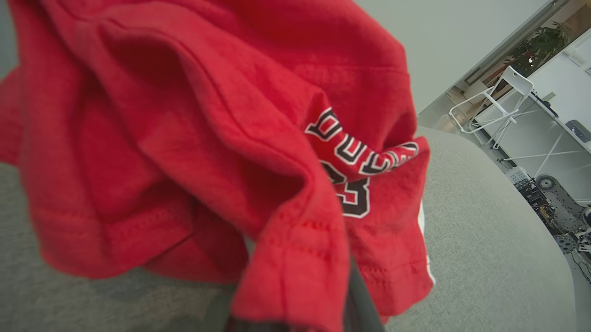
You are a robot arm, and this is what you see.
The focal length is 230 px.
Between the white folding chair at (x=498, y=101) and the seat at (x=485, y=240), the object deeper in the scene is the white folding chair.
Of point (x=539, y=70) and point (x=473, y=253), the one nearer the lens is point (x=473, y=253).
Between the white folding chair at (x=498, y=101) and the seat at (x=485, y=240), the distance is 3260 mm.
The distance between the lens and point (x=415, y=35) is 621 mm.
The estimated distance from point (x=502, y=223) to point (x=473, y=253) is 179 mm.
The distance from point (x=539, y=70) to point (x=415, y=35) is 3232 mm.
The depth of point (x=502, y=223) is 380 mm.
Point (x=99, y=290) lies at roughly 98 mm from the camera.
